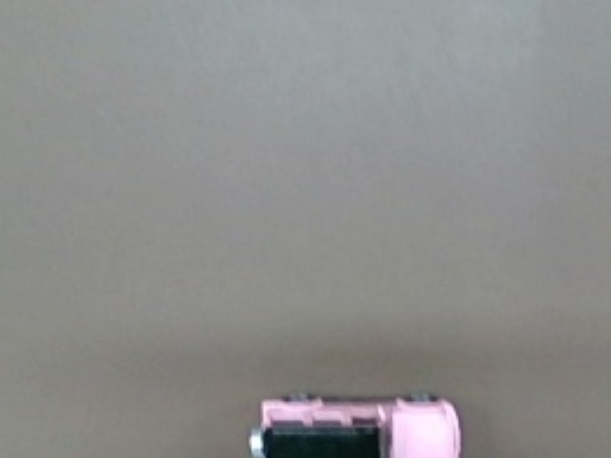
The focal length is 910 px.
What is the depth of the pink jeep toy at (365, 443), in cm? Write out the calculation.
Physical span: about 13.0 cm
Endpoints: (252, 443), (459, 443)
Span in pixels = 459 - 252 = 207 px
Depth = focal length * physical span / span in pixels = 910 * 13.0 / 207 = 57.1 cm
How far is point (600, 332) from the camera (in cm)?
58.5
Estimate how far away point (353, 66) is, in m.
0.56
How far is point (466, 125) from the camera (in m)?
0.56
